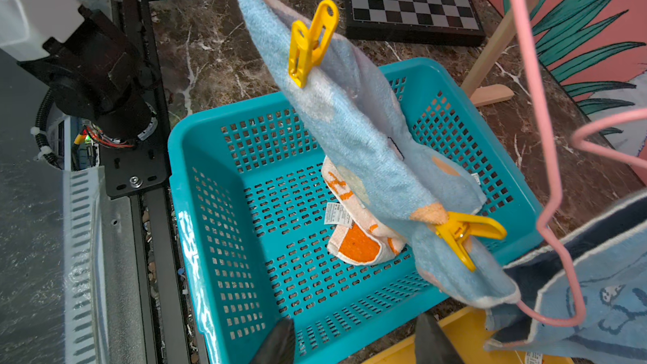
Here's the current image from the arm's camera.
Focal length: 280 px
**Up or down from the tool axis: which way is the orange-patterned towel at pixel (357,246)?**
Shift down.

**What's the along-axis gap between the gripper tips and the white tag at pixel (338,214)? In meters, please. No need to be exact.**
Roughly 0.24 m ahead of the tips.

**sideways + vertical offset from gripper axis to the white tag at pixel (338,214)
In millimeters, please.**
Shift 20 mm to the left and 122 mm down.

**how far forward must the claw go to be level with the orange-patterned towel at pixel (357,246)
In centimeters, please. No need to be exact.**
22 cm.

